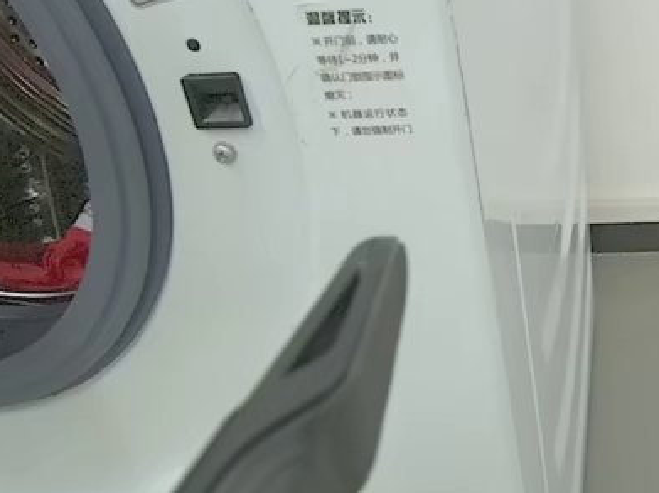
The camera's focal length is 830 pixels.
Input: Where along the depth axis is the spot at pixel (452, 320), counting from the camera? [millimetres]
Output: 341 mm
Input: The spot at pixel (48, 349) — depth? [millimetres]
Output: 447 mm
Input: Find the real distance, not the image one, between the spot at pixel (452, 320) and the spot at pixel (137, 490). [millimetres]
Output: 232 mm
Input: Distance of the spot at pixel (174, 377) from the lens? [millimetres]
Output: 441 mm
